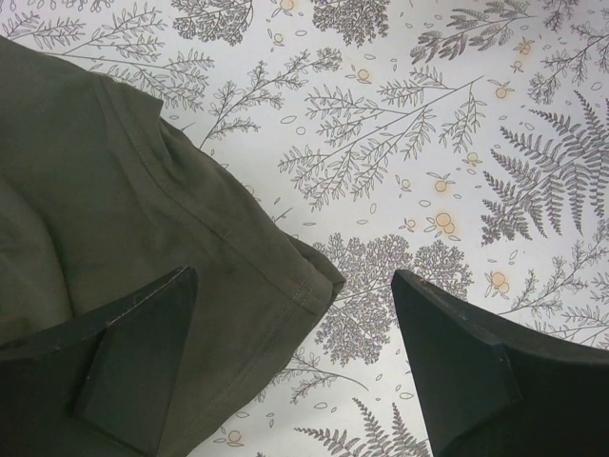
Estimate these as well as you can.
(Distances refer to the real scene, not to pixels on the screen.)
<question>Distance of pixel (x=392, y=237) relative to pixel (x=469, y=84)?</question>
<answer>about 13.0 centimeters</answer>
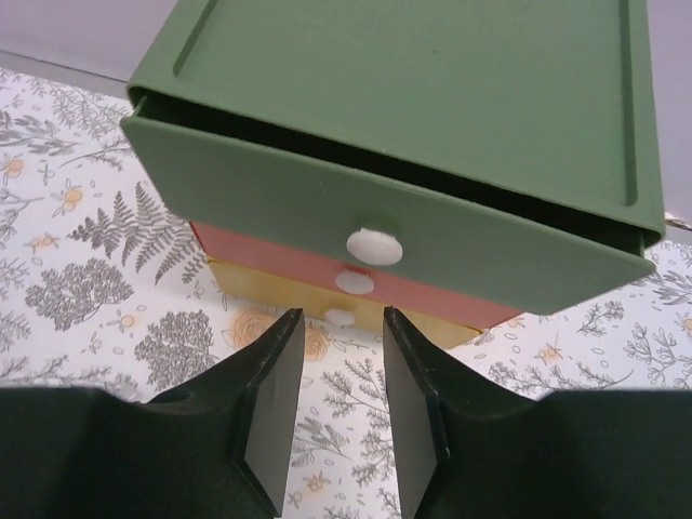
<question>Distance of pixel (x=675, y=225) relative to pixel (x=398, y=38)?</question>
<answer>about 43.6 centimeters</answer>
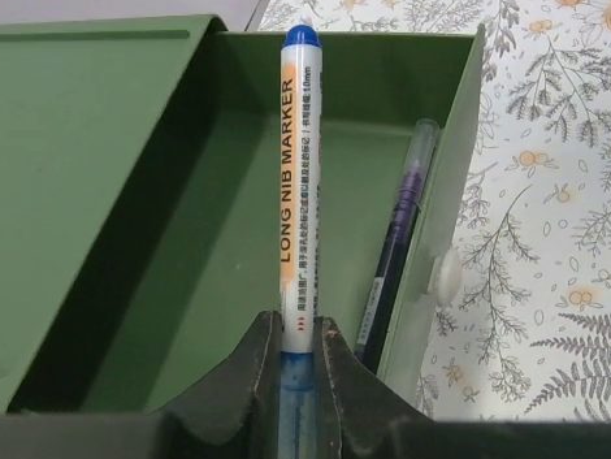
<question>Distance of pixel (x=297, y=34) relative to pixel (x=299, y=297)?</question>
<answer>about 7.2 centimeters</answer>
